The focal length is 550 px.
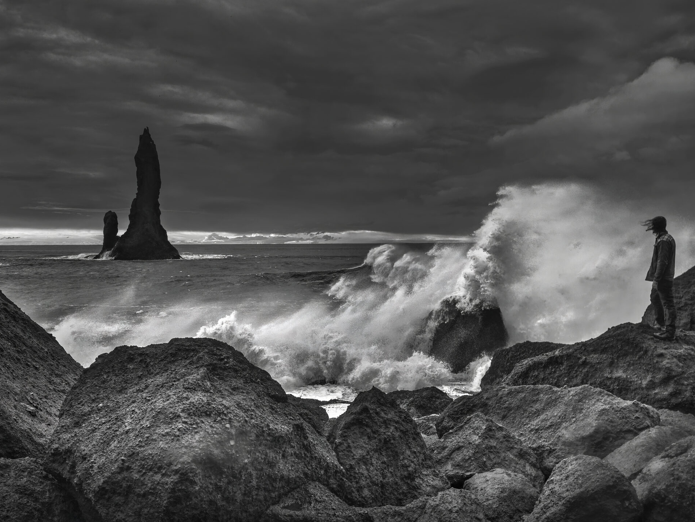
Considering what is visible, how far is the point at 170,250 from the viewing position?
64999 mm

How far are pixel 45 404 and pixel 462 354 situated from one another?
31.2 ft

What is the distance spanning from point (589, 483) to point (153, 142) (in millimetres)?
73168

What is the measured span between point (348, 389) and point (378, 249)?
25.3m

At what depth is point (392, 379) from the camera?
1140cm

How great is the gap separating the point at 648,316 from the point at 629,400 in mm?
3481

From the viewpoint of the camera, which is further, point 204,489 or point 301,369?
point 301,369

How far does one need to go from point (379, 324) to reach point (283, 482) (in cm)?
1233

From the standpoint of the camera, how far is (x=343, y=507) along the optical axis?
9.84 feet

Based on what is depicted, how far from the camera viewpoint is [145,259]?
60.2 m

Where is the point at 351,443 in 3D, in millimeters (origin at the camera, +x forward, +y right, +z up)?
(3619, 25, -1199)

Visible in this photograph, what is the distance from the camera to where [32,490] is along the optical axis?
2.94 metres

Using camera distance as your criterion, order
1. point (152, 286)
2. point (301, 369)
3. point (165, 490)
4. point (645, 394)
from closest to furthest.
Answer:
point (165, 490) < point (645, 394) < point (301, 369) < point (152, 286)

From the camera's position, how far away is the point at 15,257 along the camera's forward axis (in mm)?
72422

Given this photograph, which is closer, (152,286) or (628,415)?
(628,415)

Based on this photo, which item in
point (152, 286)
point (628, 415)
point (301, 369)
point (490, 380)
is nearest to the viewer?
point (628, 415)

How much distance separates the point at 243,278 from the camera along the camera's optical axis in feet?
120

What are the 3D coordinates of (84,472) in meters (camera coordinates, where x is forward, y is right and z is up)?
(2.76, -1.33, -1.07)

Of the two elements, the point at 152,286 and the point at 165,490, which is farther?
the point at 152,286

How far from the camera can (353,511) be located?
298 centimetres

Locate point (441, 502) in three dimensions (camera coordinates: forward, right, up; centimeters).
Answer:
(318, 54, -139)

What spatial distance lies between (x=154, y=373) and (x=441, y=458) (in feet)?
7.26

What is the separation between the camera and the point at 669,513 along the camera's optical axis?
9.56 ft
